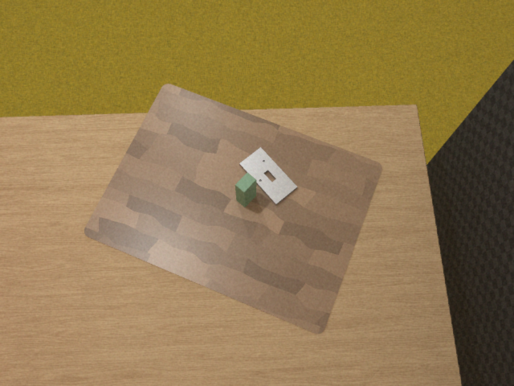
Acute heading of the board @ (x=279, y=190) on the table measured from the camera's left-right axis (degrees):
50°
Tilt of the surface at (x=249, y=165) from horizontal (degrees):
1°
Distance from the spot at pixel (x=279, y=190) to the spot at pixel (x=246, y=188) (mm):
116 millimetres
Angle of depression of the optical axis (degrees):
70°
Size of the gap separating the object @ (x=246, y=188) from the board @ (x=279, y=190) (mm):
18 millimetres
